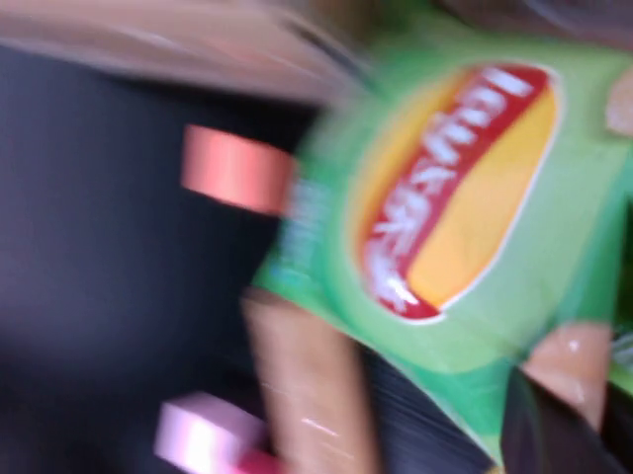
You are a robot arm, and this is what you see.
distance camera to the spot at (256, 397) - 39.1cm
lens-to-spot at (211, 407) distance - 39.5cm
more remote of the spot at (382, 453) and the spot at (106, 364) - the spot at (106, 364)
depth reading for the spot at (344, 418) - 34.5cm
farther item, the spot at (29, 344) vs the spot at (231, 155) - the spot at (29, 344)
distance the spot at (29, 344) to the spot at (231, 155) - 26.2cm
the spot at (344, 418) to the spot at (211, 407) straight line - 9.9cm
